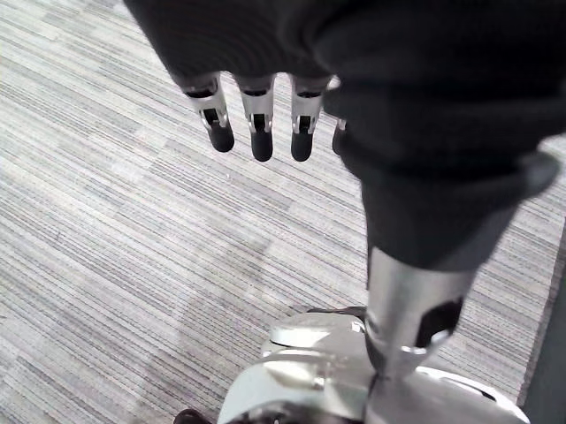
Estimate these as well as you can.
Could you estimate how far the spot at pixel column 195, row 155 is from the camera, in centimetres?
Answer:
64
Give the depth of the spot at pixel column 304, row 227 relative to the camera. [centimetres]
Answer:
60
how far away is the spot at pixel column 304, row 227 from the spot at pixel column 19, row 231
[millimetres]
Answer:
626
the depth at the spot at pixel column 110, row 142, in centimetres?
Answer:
64
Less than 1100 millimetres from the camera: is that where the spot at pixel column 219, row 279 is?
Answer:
Yep
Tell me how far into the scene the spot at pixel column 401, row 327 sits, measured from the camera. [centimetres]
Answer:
10
